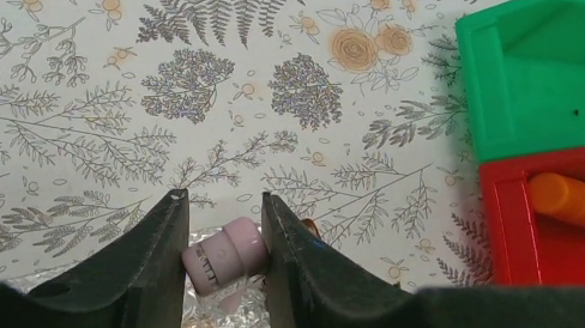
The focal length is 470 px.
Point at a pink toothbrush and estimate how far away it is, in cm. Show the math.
Pixel: (222, 256)
Endpoints: (216, 232), (235, 281)
Size in the image = sqrt((235 - 216)^2 + (281 - 232)^2) = 53 px
Actual size ≈ 1.4 cm
Depth = focal length * actual size / size in the image = 470 * 1.4 / 53 = 12.4 cm
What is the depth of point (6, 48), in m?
0.328
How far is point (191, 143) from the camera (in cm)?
33.1
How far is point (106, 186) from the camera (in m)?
0.311
